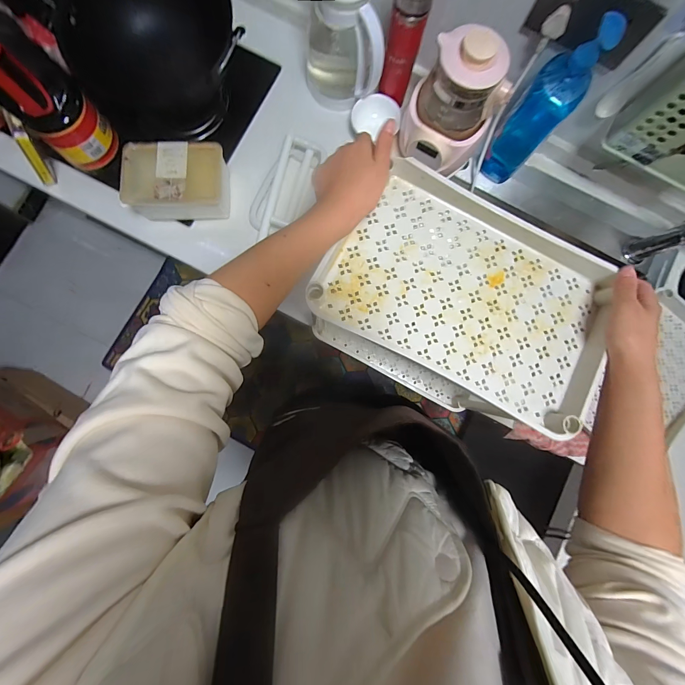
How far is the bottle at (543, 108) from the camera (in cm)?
57.5
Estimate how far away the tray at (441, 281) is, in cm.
39.9
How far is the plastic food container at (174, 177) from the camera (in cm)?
63.5
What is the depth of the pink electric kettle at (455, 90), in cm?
59.8
